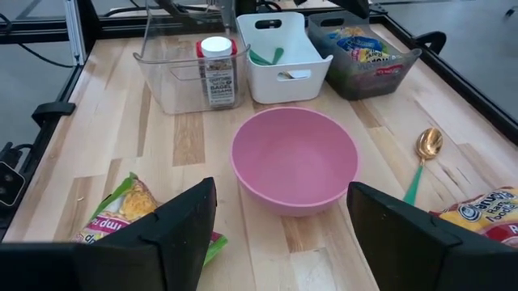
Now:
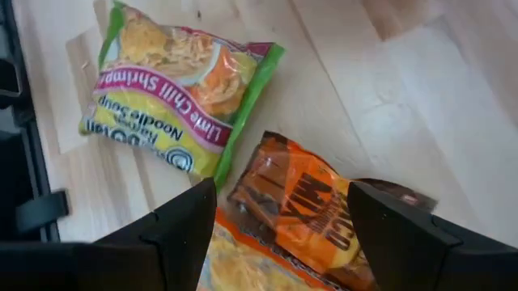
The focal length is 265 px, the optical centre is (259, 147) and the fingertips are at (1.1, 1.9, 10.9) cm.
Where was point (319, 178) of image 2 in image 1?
out of view
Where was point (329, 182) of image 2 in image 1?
out of view
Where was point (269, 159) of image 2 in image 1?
out of view
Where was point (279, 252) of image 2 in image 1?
out of view
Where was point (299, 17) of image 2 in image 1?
[242, 210]
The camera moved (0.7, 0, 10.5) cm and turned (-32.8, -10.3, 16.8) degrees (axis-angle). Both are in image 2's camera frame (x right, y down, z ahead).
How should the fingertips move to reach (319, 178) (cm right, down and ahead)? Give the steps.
Match in image 1: out of view, so can't triangulate
Depth ~ 16.8 cm
Right of the camera = (x - centre x) * depth / focal length = (319 - 259) * 16.8 / 265 = 3.8 cm
Down from the camera = (y - centre y) * depth / focal length = (178 - 147) * 16.8 / 265 = 2.0 cm
From the fingertips = (right, down, depth) - fingertips = (3.8, 2.0, 16.8) - (1.1, 1.9, 10.9) = (2.7, 0.1, 5.9) cm
Would the fingertips close on that exact spot? no
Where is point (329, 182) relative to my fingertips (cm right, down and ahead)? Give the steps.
Match in image 1: out of view, so can't triangulate
Depth ~ 16.7 cm
Right of the camera = (x - centre x) * depth / focal length = (329 - 259) * 16.7 / 265 = 4.4 cm
Down from the camera = (y - centre y) * depth / focal length = (182 - 147) * 16.7 / 265 = 2.2 cm
From the fingertips = (right, down, depth) - fingertips = (4.4, 2.2, 16.7) - (1.1, 1.9, 10.9) = (3.3, 0.3, 5.8) cm
Would the fingertips close on that exact spot? no
